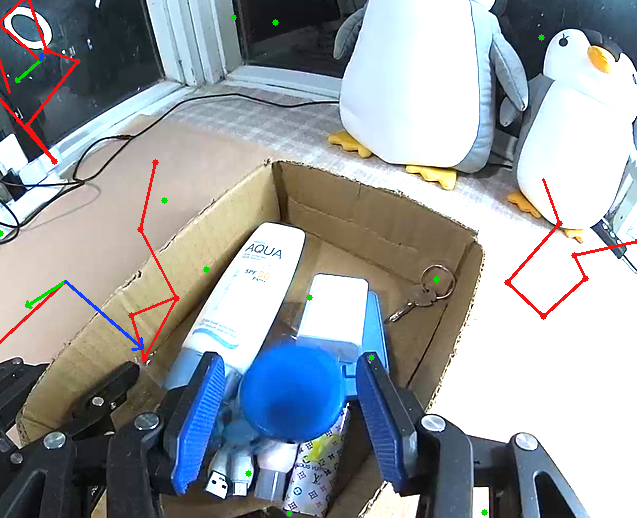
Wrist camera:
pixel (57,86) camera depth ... 34.5 centimeters
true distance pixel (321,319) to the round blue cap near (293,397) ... 7.8 centimeters
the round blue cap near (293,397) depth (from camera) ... 10.4 centimeters
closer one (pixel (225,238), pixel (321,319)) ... pixel (321,319)
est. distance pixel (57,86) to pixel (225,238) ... 45.5 centimeters
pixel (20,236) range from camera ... 29.5 centimeters
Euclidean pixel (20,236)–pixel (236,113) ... 35.8 centimeters
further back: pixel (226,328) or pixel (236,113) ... pixel (236,113)
